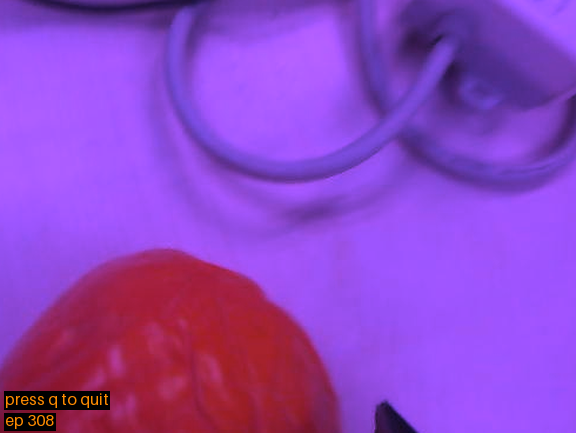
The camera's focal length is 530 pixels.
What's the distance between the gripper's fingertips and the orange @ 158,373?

I estimate 0.5 inches.

